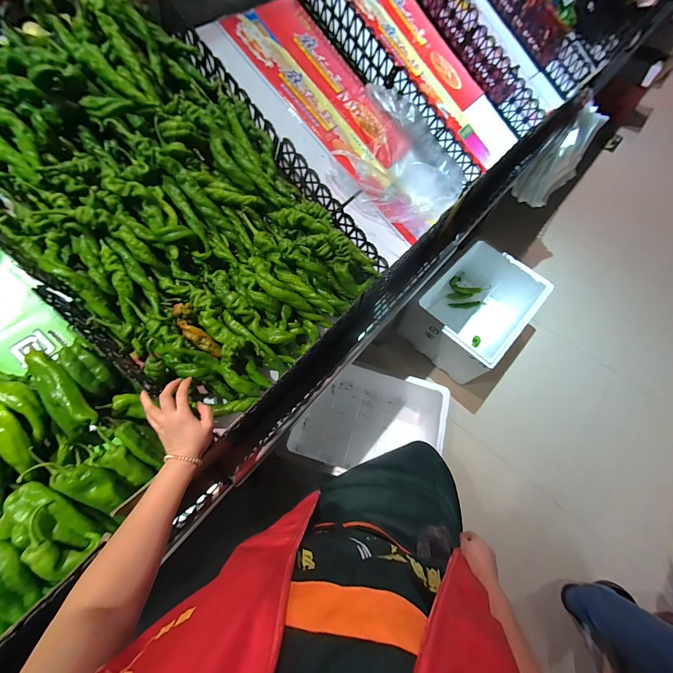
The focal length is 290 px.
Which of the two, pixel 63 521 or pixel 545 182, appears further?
pixel 545 182

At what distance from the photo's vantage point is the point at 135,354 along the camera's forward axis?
570 millimetres

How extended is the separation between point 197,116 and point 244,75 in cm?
29.4

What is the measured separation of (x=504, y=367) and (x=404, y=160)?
44.26 inches

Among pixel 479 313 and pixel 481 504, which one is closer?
pixel 481 504

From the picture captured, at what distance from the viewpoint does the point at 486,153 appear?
3.300ft

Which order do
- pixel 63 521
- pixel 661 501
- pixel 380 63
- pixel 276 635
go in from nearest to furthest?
pixel 276 635, pixel 63 521, pixel 380 63, pixel 661 501

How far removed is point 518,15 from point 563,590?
221.2cm

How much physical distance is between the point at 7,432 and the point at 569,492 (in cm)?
191.7

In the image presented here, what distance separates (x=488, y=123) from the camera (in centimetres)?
104.0

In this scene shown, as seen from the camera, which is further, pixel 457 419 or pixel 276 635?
pixel 457 419

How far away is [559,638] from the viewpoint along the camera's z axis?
1082 millimetres

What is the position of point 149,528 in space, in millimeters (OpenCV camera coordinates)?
(-251, 257, 393)

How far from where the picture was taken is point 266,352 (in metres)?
0.589

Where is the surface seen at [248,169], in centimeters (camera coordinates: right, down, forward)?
(-18.3, -34.7, 60.9)

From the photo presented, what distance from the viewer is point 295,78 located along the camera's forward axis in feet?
2.597

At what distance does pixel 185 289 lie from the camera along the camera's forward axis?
57.1 cm

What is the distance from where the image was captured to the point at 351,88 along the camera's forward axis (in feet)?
2.799

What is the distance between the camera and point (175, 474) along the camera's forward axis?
1.486 ft

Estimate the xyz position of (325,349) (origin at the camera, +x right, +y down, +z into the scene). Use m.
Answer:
(-0.028, 0.031, 0.718)

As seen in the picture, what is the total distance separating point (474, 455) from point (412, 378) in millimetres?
508

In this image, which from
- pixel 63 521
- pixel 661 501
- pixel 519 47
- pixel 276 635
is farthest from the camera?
pixel 661 501

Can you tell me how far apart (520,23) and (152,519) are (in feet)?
6.156
